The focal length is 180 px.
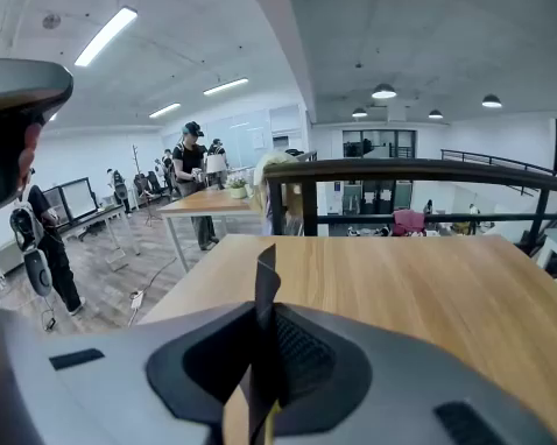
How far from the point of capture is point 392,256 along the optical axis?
46.3cm

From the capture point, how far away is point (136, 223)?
10.942 ft

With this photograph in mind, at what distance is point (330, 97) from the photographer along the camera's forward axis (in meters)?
4.674

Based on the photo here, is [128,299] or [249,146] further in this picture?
[249,146]

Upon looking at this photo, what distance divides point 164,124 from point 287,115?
3925 mm

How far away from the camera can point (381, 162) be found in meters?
0.554

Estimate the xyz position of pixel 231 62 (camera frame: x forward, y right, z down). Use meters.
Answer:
(3.106, -1.045, -3.759)

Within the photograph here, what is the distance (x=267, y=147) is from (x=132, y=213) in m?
4.400

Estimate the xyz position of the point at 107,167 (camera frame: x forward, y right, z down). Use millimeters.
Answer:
(3497, -4776, -1544)

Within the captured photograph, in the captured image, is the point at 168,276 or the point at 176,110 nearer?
the point at 168,276

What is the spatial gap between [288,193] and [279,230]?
167 mm

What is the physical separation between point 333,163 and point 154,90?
5.577m

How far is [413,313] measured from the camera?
0.282 m

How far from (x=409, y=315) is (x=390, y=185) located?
623.3cm

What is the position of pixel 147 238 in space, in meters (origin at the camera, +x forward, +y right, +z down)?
(2.532, -2.241, 0.285)

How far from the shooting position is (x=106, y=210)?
1592 millimetres

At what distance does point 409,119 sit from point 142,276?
24.163 feet

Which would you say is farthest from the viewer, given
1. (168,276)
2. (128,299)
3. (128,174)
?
(128,174)

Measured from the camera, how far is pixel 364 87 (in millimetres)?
4158

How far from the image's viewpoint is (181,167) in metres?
1.824

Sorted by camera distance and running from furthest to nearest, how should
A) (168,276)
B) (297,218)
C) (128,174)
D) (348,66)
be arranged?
(128,174) → (348,66) → (168,276) → (297,218)

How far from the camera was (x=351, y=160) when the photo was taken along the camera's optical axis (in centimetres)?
59.0
